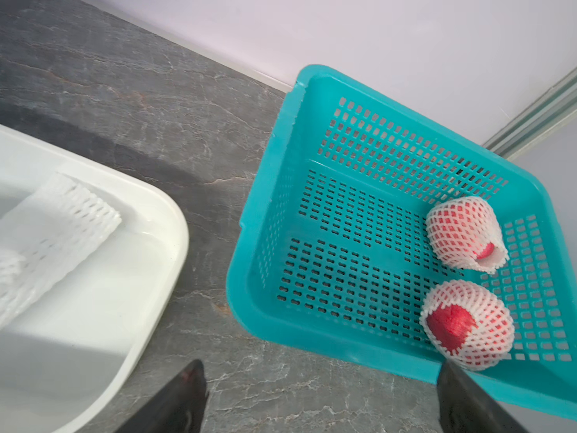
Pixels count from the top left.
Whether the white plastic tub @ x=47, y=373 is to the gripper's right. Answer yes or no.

no

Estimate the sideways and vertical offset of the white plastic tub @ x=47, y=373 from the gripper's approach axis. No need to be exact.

20 cm to the left, 9 cm down.

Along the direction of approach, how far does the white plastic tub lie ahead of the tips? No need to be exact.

6 cm.

